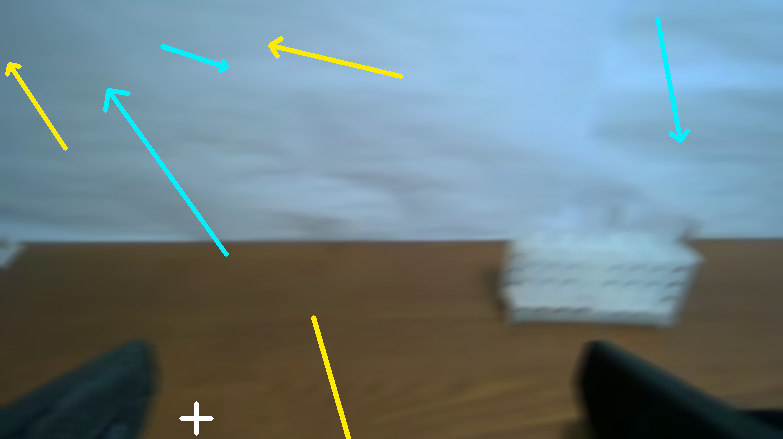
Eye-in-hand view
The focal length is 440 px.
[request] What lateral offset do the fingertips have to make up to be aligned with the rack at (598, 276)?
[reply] Right by 0.240 meters.
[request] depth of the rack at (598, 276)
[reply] ~0.459 meters.
